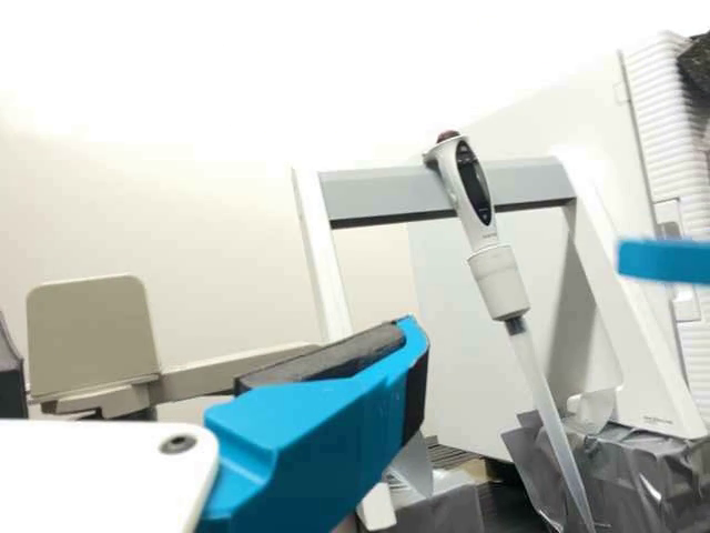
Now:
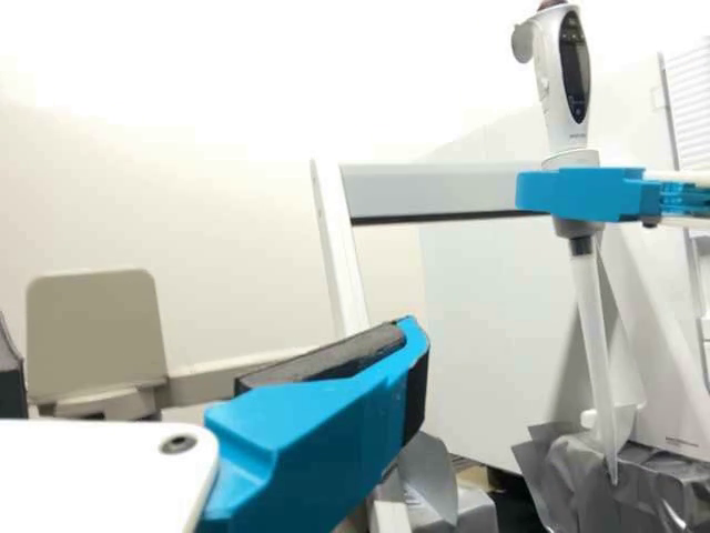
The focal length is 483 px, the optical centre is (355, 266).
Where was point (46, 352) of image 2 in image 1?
[46, 355]
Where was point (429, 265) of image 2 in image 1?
[419, 265]
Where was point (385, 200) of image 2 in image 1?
[362, 202]
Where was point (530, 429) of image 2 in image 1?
[519, 416]
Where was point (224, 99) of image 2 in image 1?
[216, 115]
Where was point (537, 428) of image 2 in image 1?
[526, 415]
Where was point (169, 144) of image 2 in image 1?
[165, 161]
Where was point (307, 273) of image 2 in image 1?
[304, 279]
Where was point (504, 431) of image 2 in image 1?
[497, 421]
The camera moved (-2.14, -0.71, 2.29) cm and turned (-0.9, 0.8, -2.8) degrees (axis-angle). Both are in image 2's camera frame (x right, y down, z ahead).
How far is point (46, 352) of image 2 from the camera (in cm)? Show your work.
Match in image 1: (46, 355)
Lens distortion: small
Without the rotation = (46, 355) rotated by (0.9, -0.8, 2.8) degrees = (33, 333)
Parallax in y = 333 - 352 = -19 px
Pixels from centre = 333 - 266 = 67 px
Depth = (focal length * move down - pixels from centre * move ahead) / parallax = (483 * (-0.71) - 67 * 2.29) / (-19) = (-342.93 - 153.43) / (-19) = -496.36 / (-19) = 26.1 cm
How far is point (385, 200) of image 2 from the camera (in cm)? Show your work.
Match in image 1: (362, 202)
Lens distortion: small
Without the rotation = (362, 202) rotated by (0.9, -0.8, 2.8) degrees = (359, 195)
Parallax in x = 359 - 385 = -26 px
Pixels from centre = 359 - 355 = 4 px
Depth = (focal length * move right - pixels from centre * move ahead) / parallax = (483 * (-2.14) - 4 * 2.29) / (-26) = (-1033.62 - 9.16) / (-26) = -1042.78 / (-26) = 40.1 cm
